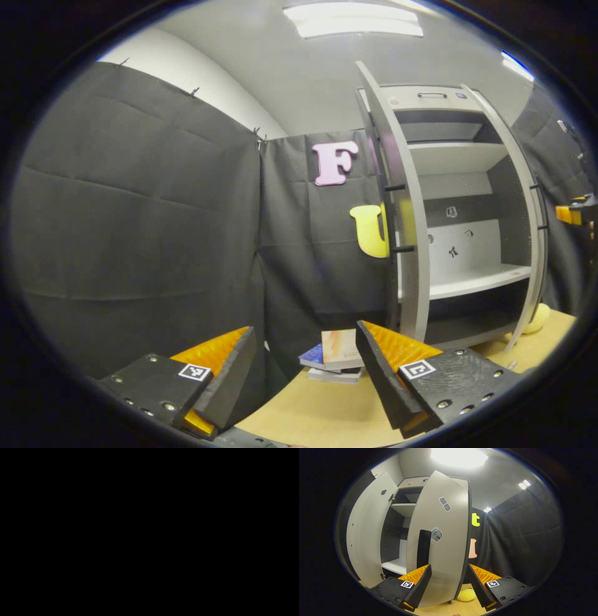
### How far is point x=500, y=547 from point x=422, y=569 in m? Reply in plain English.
Straight line: 0.995 meters.

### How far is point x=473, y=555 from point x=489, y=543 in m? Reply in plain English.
Straight line: 0.333 meters.

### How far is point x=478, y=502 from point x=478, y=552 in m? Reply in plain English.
Straight line: 1.116 meters.

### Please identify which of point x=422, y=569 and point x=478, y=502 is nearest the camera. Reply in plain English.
It looks like point x=422, y=569 is nearer.

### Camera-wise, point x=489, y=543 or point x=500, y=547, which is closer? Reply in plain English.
Closer: point x=500, y=547

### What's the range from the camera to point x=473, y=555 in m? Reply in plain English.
Around 0.904 meters.

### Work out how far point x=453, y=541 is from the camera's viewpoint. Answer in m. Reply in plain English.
Somewhere near 0.304 meters.

